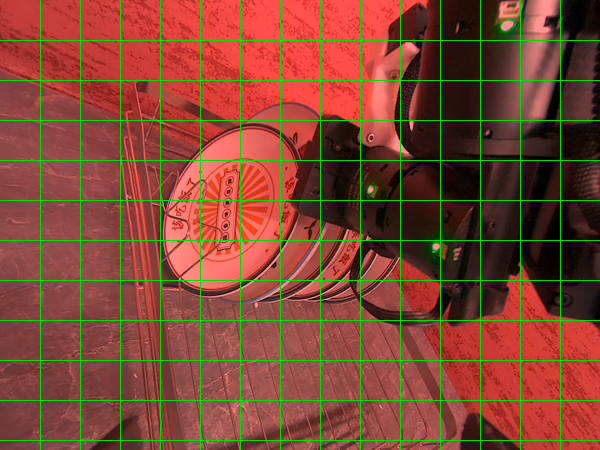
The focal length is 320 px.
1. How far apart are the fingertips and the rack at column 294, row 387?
0.311 m, roughly.
